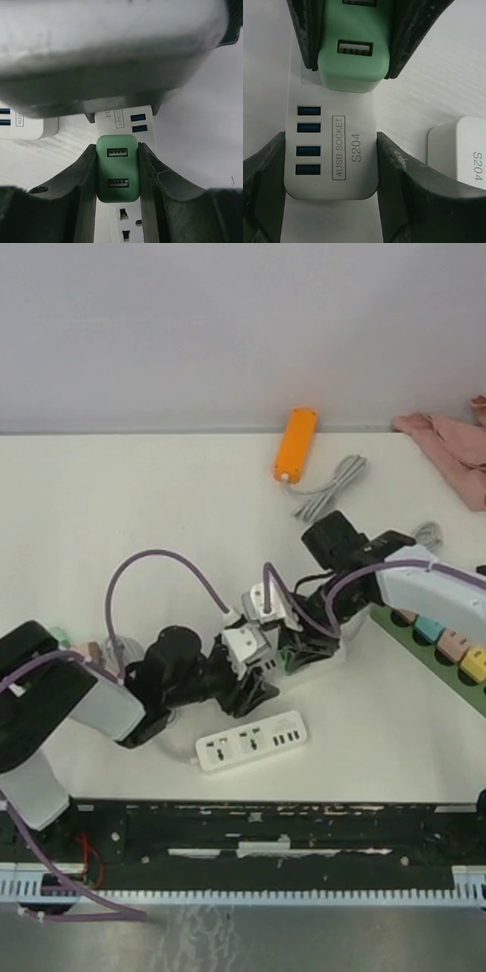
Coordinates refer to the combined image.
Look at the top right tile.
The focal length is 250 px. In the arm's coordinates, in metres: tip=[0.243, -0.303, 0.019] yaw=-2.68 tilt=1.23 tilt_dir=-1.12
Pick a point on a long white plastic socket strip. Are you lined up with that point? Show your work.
Long white plastic socket strip: at (358, 157)
Going straight down, the gripper lands at: (332, 137)
Error right in the image ≈ 0.013 m
Error up in the image ≈ -0.015 m
Image right, in the arm's axes = (cos(yaw), sin(yaw)) = (cos(-2.68), sin(-2.68)) = (-0.895, -0.445)
Image up, in the arm's axes = (-sin(yaw), cos(yaw)) = (0.445, -0.895)
Move = error right × image right + error up × image up = 0.013 × (-0.895, -0.445) + (-0.015) × (0.445, -0.895) = (-0.018, 0.008) m
Goal = tip + move = (0.243, -0.303) + (-0.018, 0.008) = (0.225, -0.295) m
Length of the move = √((-0.018)² + 0.008²) = 0.01970 m
Lined up (within 0.02 m)? 0.01970 < 0.02, so yes
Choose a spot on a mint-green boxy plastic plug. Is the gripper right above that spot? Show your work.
Mint-green boxy plastic plug: at (355, 31)
Going straight down, the gripper lands at: (332, 137)
Error right in the image ≈ 0.007 m
Error up in the image ≈ 0.020 m
Image right, in the arm's axes = (cos(yaw), sin(yaw)) = (cos(-2.68), sin(-2.68)) = (-0.895, -0.445)
Image up, in the arm's axes = (-sin(yaw), cos(yaw)) = (0.445, -0.895)
Move = error right × image right + error up × image up = 0.007 × (-0.895, -0.445) + 0.020 × (0.445, -0.895) = (0.003, -0.021) m
Goal = tip + move = (0.243, -0.303) + (0.003, -0.021) = (0.246, -0.324) m
Length of the move = √(0.003² + (-0.021)²) = 0.021 m
Lined up (within 0.02 m)? 0.021 ≥ 0.02, so no
